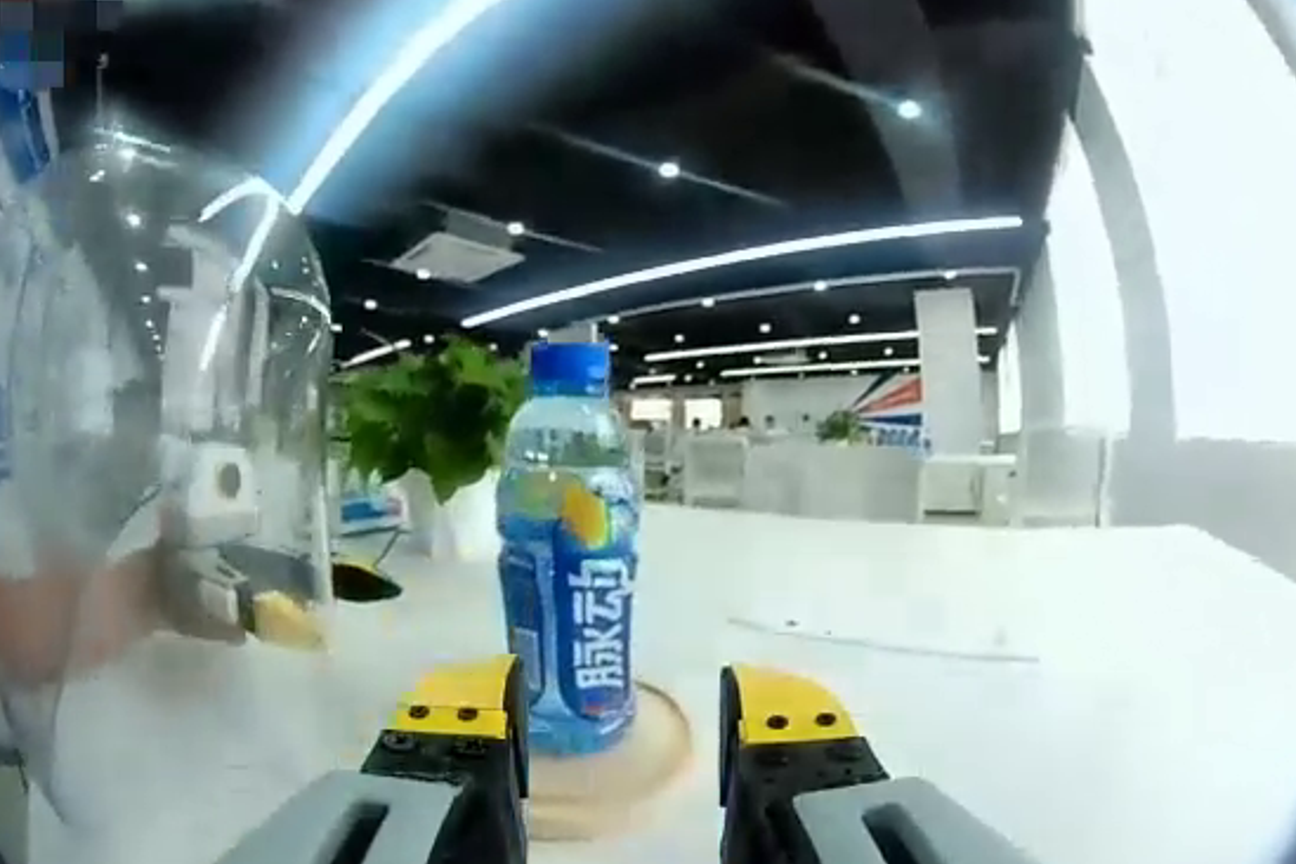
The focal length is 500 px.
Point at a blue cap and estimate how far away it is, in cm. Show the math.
Position in the image: (565, 367)
Edge pixels: (529, 369), (610, 369)
Size in pixels = 610 - 529 = 81 px
Physical size ≈ 3.8 cm
Depth = focal length × physical size / size in pixels = 500 × 3.8 / 81 = 23.5 cm
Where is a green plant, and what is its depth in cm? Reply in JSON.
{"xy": [428, 414], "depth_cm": 60.1}
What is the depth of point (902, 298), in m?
4.699
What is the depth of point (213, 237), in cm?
9.5
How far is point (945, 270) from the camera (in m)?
3.970
